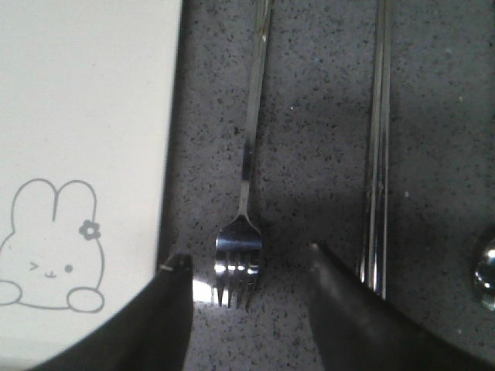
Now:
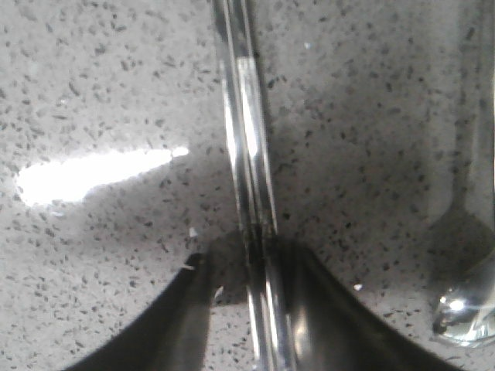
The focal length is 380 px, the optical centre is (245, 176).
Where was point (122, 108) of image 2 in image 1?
[316, 115]
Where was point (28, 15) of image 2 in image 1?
[286, 67]
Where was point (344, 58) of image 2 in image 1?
[432, 114]
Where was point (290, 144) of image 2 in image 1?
[398, 152]
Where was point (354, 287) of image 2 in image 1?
[425, 247]
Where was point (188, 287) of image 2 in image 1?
on the gripper
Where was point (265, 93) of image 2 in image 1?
[389, 123]
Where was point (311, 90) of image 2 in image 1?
[413, 126]
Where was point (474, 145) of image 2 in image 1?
out of view
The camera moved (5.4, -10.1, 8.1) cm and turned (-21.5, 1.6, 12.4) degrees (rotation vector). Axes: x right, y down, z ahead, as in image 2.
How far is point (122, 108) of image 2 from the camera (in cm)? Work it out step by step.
In image 1: (316, 115)
Lens distortion: small
With the camera's turn undone = (316, 115) rotated by (21.5, -1.6, -12.4) degrees = (281, -63)
Disparity in y = -63 - 108 = -171 px
Pixels from centre = -63 - 176 = -239 px
Depth = (focal length * move down - pixels from centre * move ahead) / disparity = (380 * (-10.1) - (-239) * 8.1) / (-171) = (-3838 - (-1935.9)) / (-171) = -1902.1 / (-171) = 11.1 cm
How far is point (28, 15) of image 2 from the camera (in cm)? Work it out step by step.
In image 1: (286, 67)
Lens distortion: small
With the camera's turn undone = (286, 67) rotated by (21.5, -1.6, -12.4) degrees = (236, -121)
Disparity in x = 236 - 28 = 208 px
Pixels from centre = 236 - 245 = -9 px
Depth = (focal length * move right - pixels from centre * move ahead) / disparity = (380 * 5.4 - (-9) * 8.1) / 208 = (2052 - (-72.9)) / 208 = 2124.9 / 208 = 10.2 cm
